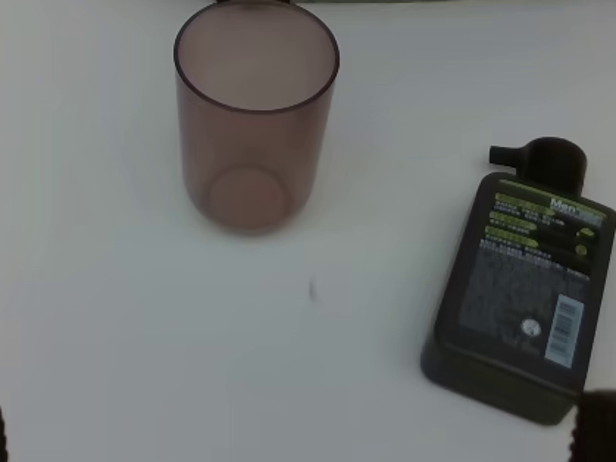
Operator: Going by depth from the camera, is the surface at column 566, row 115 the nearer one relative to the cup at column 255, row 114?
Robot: No
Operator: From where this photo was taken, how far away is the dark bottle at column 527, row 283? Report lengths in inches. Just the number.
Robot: 15.5
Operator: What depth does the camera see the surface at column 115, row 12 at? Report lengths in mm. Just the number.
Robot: 510
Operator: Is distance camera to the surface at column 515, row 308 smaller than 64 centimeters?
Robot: Yes
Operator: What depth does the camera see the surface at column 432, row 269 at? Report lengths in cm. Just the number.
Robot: 43.7
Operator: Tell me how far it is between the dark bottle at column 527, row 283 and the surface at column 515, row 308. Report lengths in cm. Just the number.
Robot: 1.4
